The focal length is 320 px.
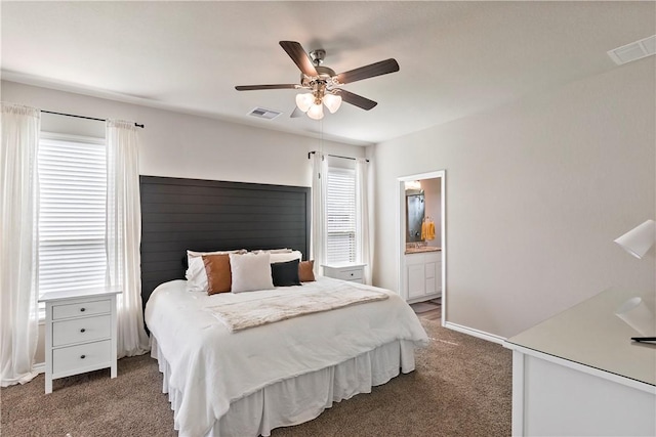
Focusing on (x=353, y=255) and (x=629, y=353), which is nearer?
(x=629, y=353)

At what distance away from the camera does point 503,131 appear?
3.63 meters

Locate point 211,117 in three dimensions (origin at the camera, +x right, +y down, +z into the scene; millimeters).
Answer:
(-1432, -1249, 3949)

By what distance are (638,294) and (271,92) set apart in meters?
3.44

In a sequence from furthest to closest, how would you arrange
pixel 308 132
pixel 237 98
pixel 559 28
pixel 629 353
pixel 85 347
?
pixel 308 132, pixel 237 98, pixel 85 347, pixel 559 28, pixel 629 353

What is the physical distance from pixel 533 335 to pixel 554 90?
290 cm

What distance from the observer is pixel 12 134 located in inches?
112

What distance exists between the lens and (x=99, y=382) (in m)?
2.77

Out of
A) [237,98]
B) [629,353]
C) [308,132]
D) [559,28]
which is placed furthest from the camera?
[308,132]

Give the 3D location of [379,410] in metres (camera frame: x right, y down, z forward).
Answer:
(0.38, 1.41, 2.35)

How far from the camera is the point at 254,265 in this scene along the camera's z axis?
3244 millimetres

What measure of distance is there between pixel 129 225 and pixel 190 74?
1660mm

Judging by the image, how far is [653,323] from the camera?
1.56m

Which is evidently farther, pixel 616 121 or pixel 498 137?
pixel 498 137

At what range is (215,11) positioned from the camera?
6.56 ft

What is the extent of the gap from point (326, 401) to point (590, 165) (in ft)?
10.3

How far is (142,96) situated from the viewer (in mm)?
3322

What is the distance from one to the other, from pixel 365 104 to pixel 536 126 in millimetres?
2003

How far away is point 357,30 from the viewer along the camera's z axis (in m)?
2.19

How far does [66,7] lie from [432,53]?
2479 millimetres

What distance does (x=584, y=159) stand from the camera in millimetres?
3012

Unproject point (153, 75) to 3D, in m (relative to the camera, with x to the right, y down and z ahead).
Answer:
(-1.55, -1.27, 2.85)

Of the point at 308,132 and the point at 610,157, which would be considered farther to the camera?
the point at 308,132
